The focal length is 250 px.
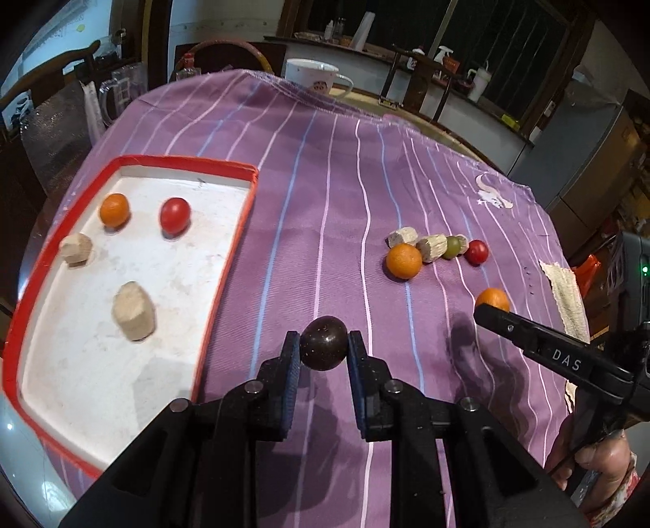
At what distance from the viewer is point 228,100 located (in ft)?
1.071

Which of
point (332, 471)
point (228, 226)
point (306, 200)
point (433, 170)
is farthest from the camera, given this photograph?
point (433, 170)

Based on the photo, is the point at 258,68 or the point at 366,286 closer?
the point at 366,286

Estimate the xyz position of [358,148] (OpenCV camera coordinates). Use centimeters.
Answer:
(5.4, -19.9, 35.9)

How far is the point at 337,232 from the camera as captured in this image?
0.801 feet

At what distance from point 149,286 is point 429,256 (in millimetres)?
265

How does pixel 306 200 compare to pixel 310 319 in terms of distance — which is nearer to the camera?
pixel 310 319

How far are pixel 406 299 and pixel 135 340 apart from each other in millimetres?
235

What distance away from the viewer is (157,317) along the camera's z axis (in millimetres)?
159

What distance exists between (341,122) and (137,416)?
1.690 ft

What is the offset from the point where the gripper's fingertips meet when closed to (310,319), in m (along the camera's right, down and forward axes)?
(-0.010, 0.001, 0.061)

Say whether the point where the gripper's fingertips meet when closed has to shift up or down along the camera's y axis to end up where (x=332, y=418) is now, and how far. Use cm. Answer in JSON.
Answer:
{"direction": "down", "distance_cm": 6.6}

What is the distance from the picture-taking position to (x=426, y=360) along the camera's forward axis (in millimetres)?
192

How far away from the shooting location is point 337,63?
1.098m

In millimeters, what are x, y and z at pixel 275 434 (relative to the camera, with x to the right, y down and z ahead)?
(-15, 51, 66)

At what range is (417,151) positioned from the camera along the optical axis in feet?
1.384

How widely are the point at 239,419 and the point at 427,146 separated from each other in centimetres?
56.4

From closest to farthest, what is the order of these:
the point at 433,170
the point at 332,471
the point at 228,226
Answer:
the point at 332,471 → the point at 228,226 → the point at 433,170

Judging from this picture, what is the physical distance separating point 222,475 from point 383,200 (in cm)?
30.4

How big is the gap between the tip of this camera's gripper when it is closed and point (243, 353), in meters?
0.069

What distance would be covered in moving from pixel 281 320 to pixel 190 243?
109 millimetres

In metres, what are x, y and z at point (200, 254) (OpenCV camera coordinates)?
(-0.107, -0.016, 0.198)

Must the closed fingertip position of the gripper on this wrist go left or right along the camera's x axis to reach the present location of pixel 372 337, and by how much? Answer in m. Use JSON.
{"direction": "right", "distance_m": 0.040}

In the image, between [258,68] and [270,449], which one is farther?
[258,68]

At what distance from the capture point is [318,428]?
146 millimetres

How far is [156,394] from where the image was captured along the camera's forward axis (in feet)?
0.422

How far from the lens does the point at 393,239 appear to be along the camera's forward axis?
0.820 feet
